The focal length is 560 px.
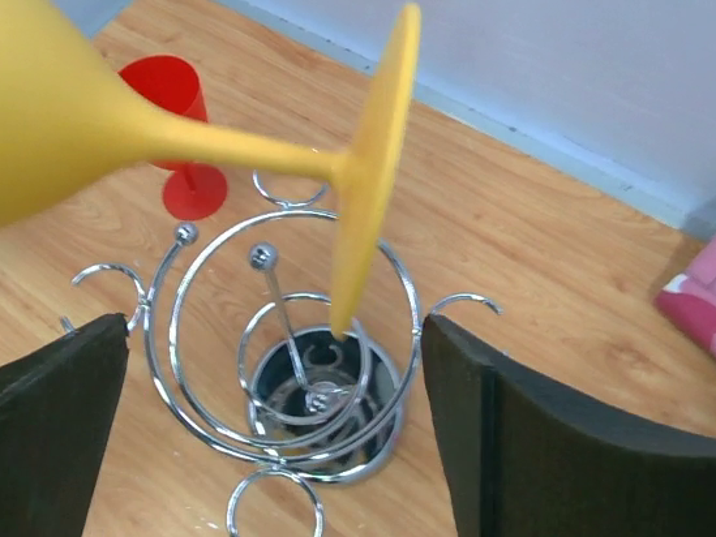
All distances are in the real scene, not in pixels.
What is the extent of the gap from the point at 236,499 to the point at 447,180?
38.5 cm

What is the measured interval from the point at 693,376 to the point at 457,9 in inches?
16.29

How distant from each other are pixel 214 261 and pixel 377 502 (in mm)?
282

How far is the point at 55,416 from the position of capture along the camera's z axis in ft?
0.33

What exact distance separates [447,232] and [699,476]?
0.55 m

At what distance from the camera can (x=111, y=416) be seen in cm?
13.2

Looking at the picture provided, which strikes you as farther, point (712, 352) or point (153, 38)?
point (153, 38)

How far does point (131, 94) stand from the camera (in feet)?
0.39

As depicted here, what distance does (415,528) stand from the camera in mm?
483

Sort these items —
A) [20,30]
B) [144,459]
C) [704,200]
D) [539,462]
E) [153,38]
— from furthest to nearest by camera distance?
1. [153,38]
2. [704,200]
3. [144,459]
4. [20,30]
5. [539,462]

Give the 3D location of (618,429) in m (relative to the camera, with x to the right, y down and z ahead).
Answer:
(0.034, 0.021, 0.079)

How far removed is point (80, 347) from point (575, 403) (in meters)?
0.09

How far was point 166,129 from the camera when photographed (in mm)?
120

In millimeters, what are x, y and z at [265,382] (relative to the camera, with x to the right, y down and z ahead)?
(-86, 105, 512)

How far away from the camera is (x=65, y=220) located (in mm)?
599

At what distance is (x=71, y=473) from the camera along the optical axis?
10.8cm

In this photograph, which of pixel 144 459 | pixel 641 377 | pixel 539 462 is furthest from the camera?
pixel 641 377

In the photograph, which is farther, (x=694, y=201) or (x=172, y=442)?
(x=694, y=201)

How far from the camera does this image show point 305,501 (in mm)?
489

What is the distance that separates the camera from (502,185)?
2.035 feet

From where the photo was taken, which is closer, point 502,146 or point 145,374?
point 145,374

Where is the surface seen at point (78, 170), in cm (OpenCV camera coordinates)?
(-6.1, -2.2, 11.7)

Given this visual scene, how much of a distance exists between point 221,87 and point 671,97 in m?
0.48
